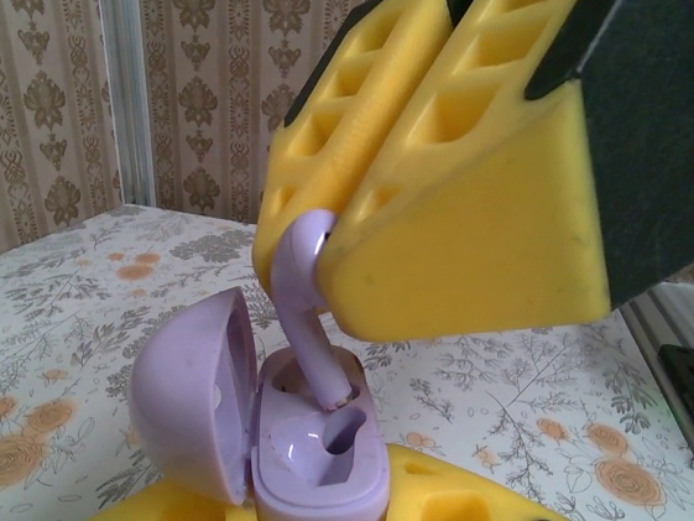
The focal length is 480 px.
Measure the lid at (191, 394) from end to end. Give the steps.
Actual size ≈ 2.9 cm
Edge pixels: (184, 486), (200, 302)
Size in the image = √((200 − 184)² + (486 − 302)²) = 185 px
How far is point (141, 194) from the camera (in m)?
0.815
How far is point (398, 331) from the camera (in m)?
0.068
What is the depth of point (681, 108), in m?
0.060
